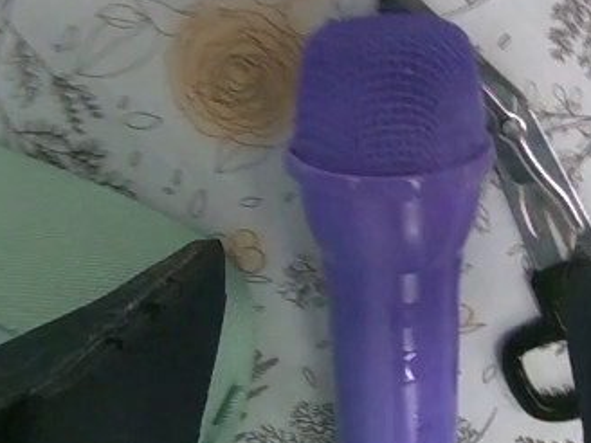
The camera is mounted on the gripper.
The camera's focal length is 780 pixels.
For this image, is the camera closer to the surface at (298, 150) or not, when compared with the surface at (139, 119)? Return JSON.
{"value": true}
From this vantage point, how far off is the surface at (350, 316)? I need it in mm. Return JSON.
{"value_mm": 190}
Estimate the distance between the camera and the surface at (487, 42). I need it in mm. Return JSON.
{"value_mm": 196}
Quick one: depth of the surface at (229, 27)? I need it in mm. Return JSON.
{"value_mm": 206}
